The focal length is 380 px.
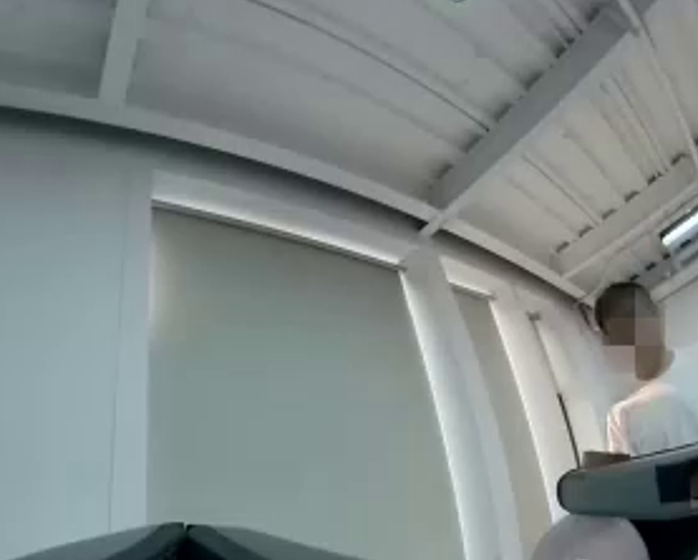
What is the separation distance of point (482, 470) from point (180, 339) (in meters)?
1.55

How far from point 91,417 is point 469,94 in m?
2.26

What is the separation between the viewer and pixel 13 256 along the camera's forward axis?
88.0 centimetres

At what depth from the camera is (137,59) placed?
1361 mm

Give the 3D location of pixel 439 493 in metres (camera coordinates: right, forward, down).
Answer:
(0.472, 1.680, 0.942)

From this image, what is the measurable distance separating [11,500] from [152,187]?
1261 millimetres

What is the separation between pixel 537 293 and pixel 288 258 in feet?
7.78

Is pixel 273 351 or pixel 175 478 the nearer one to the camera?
pixel 175 478

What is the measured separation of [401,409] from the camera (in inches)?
71.00

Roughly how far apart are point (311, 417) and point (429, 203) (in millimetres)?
1531

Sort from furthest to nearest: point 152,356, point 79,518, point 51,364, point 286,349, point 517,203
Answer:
point 517,203
point 286,349
point 152,356
point 51,364
point 79,518

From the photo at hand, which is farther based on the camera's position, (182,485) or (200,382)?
(200,382)

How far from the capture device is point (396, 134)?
84.21 inches

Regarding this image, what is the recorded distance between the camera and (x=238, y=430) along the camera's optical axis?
1.22m

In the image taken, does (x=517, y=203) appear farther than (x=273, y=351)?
Yes

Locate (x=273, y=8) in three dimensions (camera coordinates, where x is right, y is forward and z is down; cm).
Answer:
(-22.1, 144.1, -112.1)

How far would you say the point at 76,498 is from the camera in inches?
25.91

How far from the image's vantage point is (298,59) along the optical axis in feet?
5.40

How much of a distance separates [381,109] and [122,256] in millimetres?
1479

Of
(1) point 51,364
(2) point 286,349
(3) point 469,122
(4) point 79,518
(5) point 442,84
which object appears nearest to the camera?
(4) point 79,518

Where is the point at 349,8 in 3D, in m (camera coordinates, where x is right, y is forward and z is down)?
(0.079, 1.547, -1.142)

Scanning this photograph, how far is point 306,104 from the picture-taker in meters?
1.83

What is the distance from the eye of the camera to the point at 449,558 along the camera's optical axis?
152.2 cm
